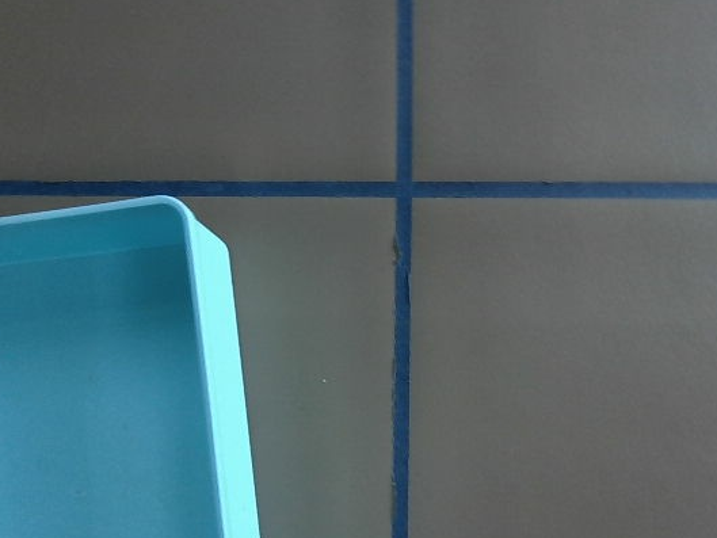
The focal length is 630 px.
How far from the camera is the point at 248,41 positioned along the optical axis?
0.410 meters

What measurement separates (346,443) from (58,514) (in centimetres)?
19.2

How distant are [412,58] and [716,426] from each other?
0.971 ft

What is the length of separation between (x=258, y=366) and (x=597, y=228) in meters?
0.230

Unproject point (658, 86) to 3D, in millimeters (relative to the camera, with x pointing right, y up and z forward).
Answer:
(186, 114, 396)

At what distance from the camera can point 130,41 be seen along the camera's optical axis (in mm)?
414

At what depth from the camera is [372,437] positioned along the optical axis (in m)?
0.394

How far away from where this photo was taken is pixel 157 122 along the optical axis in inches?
16.16

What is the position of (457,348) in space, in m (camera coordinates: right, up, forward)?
(0.062, -0.050, 0.394)

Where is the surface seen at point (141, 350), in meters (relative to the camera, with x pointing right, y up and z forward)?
(-0.140, -0.052, 0.400)

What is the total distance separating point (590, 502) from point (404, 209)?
21.5cm

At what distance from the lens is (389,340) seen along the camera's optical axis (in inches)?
15.61

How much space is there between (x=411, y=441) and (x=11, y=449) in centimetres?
26.0

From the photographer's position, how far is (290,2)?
410 millimetres

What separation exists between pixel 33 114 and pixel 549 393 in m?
0.381

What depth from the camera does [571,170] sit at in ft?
1.299

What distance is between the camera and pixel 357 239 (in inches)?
15.77

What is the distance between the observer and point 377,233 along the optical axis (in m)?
0.400
